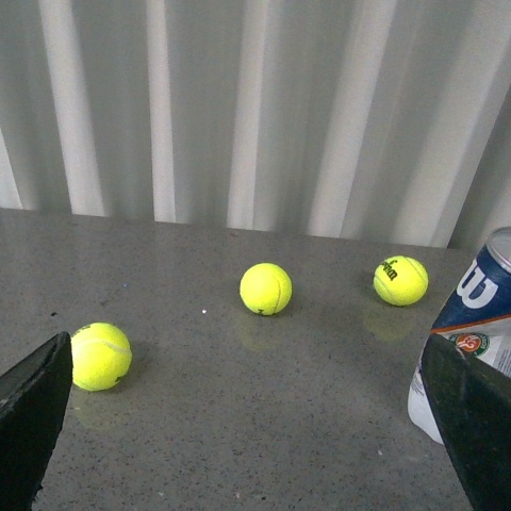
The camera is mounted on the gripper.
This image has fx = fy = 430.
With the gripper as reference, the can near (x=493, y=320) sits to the right.
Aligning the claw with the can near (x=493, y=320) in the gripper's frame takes 21.2 cm right and 13.0 cm down.
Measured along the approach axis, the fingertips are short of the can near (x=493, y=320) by 17.8 cm.
